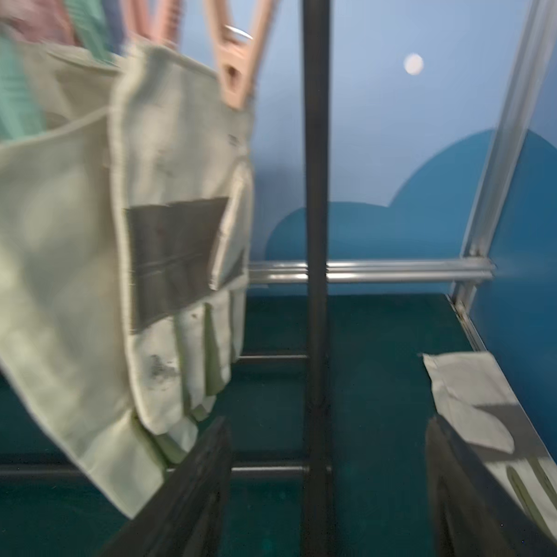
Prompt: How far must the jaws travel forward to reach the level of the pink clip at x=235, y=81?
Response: Around 5.2 in

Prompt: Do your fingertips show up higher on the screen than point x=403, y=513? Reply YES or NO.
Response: YES

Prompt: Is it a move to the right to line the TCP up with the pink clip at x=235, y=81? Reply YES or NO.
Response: NO

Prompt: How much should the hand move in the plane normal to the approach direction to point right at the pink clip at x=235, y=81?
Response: Left 1.9 in and up 3.7 in

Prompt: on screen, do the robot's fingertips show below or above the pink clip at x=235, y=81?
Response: Below

